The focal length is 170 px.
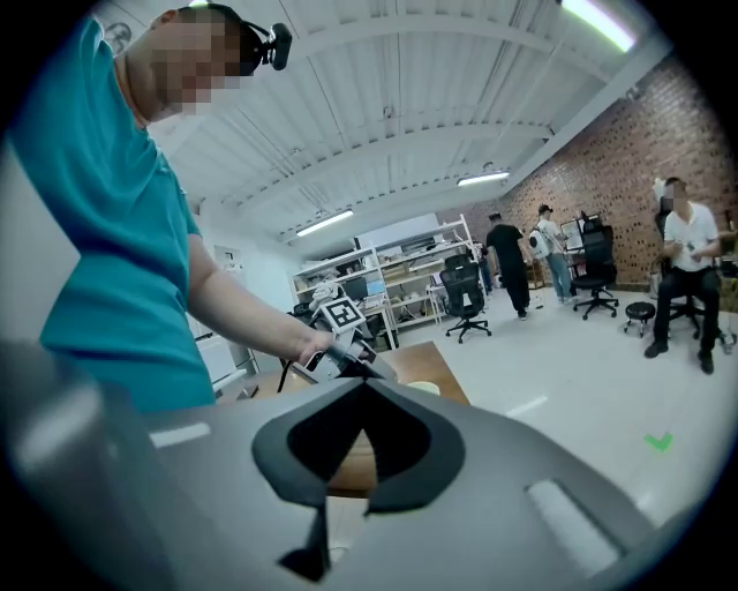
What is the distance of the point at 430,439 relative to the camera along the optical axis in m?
0.050

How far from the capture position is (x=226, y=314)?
0.894ft

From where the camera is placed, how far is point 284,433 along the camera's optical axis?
49mm

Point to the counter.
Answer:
[432,363]

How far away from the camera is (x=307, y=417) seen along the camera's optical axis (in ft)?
0.199

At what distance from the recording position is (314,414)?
6.4cm

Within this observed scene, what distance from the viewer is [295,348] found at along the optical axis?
313 millimetres

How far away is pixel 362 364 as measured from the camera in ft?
0.869

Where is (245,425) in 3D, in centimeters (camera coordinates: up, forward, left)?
(-5.0, 4.8, 4.6)

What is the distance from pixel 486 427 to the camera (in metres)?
0.049
